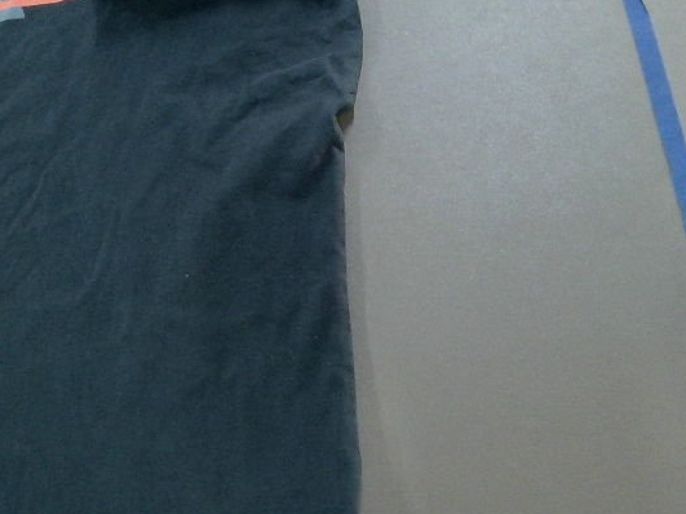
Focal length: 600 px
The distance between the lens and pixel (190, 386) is 27 centimetres.
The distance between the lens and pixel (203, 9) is 35 centimetres.
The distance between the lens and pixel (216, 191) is 31 centimetres.
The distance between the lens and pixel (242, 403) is 27 centimetres.
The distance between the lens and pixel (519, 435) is 24 centimetres.
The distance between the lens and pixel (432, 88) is 31 centimetres.
